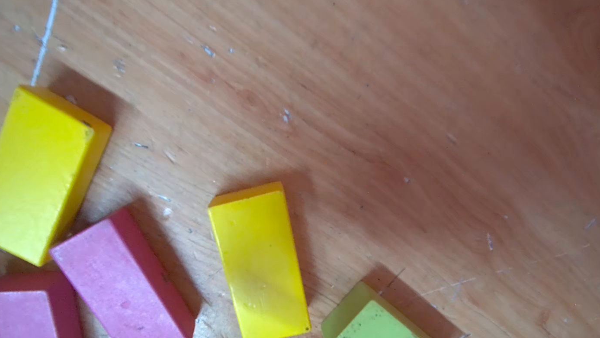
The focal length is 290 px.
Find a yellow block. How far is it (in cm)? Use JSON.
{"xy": [52, 139], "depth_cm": 10.5}
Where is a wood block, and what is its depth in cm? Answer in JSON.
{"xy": [363, 325], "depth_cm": 12.7}
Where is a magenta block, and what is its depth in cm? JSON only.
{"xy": [110, 264], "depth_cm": 11.6}
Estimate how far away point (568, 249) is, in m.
0.138
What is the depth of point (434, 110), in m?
0.121
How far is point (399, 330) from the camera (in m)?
0.128
